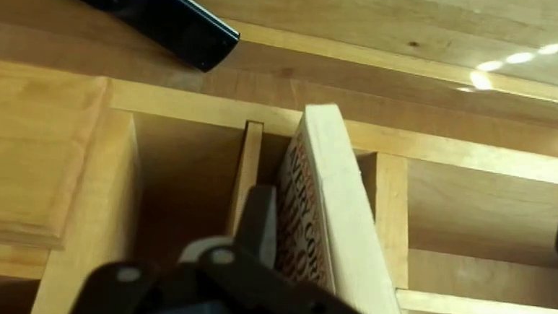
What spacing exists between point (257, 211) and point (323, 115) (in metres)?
0.12

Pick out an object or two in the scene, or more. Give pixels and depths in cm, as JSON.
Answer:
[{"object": "thicker divider", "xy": [391, 198], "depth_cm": 27.4}, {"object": "thin divider", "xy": [245, 169], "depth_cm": 26.8}]

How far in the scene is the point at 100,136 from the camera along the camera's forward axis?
0.26 metres

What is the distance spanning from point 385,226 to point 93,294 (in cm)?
18.5

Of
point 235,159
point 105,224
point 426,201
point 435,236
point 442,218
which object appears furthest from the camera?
point 435,236

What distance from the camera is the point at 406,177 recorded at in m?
0.28

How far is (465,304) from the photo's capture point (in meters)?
0.25

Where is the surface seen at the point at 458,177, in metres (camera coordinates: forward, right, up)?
(0.303, 0.105, -0.012)

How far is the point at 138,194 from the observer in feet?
1.10

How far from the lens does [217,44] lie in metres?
0.42

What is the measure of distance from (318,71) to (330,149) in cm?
24.0

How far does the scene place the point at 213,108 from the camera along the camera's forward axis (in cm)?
28.1

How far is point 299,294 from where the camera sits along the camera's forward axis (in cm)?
9.5

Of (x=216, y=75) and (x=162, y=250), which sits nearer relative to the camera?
(x=162, y=250)

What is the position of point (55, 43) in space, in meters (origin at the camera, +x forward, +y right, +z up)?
(0.445, -0.181, 0.093)

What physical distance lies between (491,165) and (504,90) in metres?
0.19

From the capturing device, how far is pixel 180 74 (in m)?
0.45

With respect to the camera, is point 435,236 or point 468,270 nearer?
point 435,236
